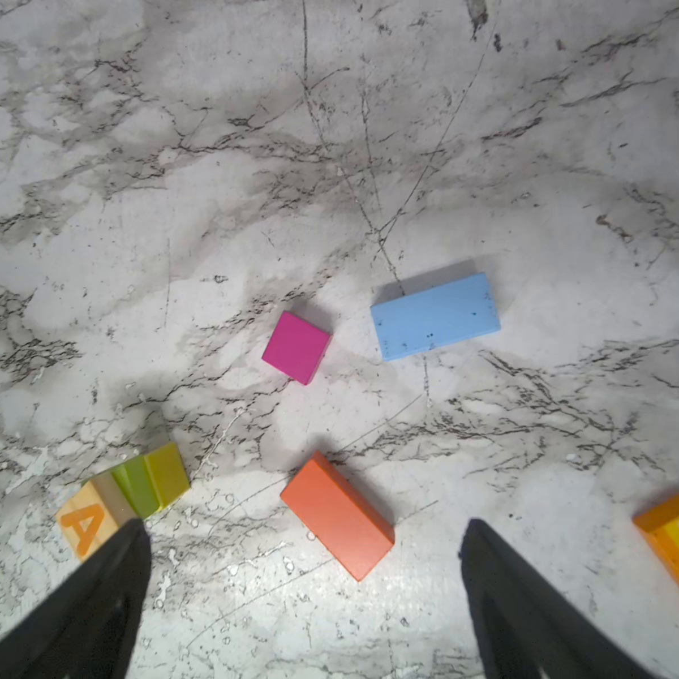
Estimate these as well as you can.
For someone standing behind the camera and looking the same way, is the blue slab @ column 445, row 314 to their left or right?
=> Right.
Would the orange-and-yellow lettered block @ column 94, row 512 be right of centre in a horizontally flipped copy of this image?
=> Yes.
Does the right half of the photo contain less or more of the orange-and-yellow lettered block @ column 94, row 512 than the left half?
=> Less.
To keep a napkin apart from the blue slab @ column 445, row 314, which side of the photo, left or right, should it be placed on?
=> Left.
